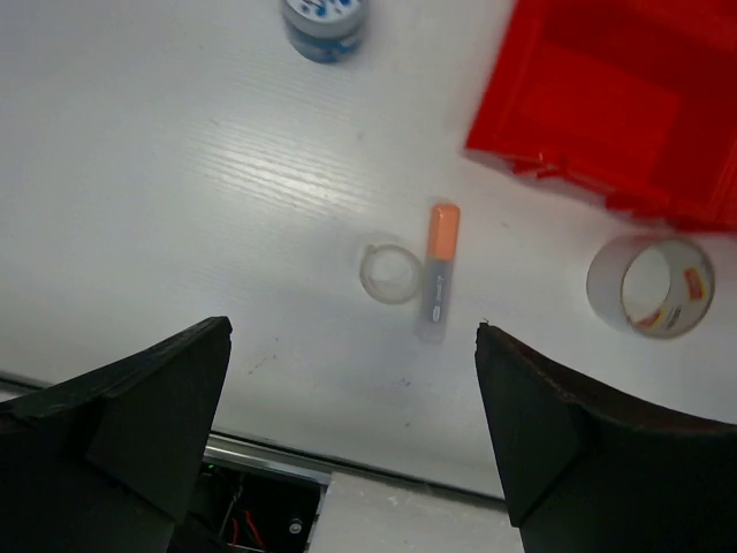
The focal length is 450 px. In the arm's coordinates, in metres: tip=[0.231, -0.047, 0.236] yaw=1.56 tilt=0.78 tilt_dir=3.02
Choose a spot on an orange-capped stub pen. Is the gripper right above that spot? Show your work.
Orange-capped stub pen: at (446, 213)
Where the gripper would land: (333, 270)
Offset right in the picture ~ 0.089 m
Offset up in the picture ~ 0.047 m
Picture right, in the arm's axes = (cos(yaw), sin(yaw)) = (cos(1.56), sin(1.56)) = (0.011, 1.000)
Picture up, in the arm's axes = (-sin(yaw), cos(yaw)) = (-1.000, 0.011)
Move = offset right * picture right + offset up * picture up = 0.089 * (0.011, 1.000) + 0.047 * (-1.000, 0.011) = (-0.046, 0.090) m
New position = tip + move = (0.231, -0.047) + (-0.046, 0.090) = (0.185, 0.043) m
Length of the move = sqrt((-0.046)**2 + 0.090**2) = 0.101 m
Lined up (within 0.02 m)? 0.101 >= 0.02, so no
